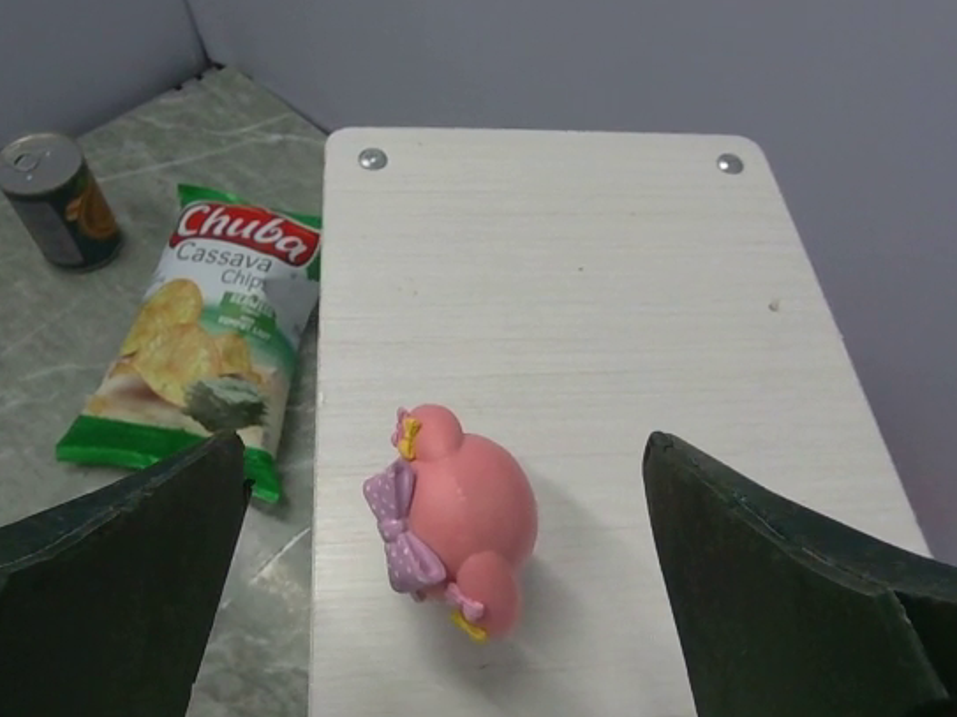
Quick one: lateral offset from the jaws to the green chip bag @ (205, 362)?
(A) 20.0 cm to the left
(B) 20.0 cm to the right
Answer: A
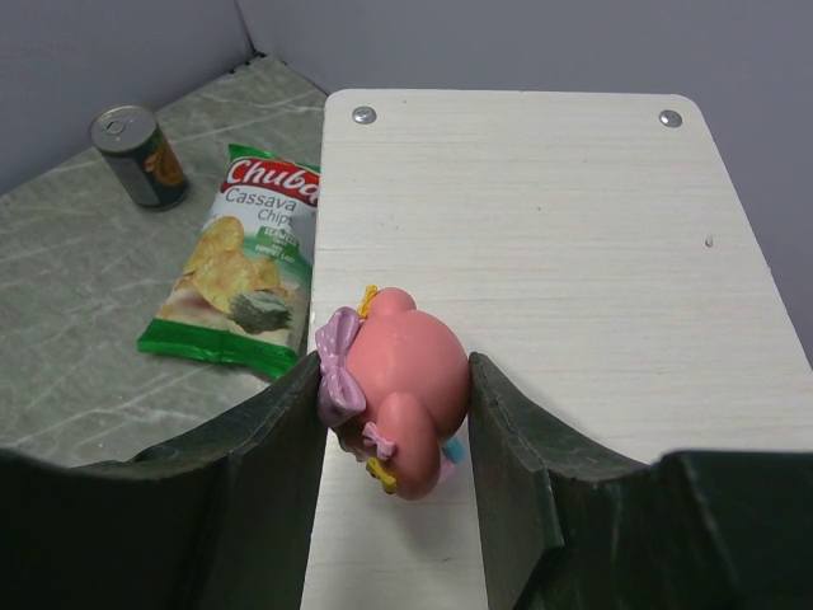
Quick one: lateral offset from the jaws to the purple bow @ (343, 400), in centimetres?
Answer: 1.2 cm to the left.
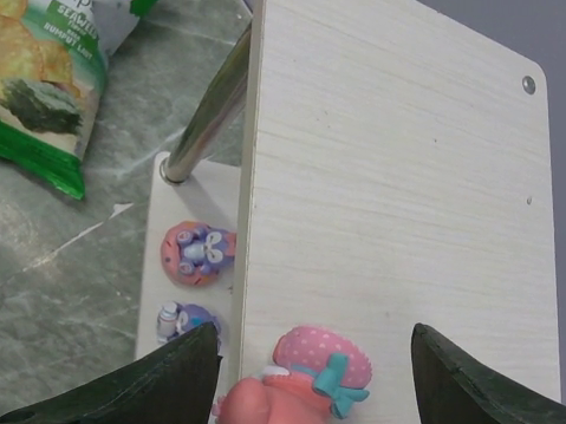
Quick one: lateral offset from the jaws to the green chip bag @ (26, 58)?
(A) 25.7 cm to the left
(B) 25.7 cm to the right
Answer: A
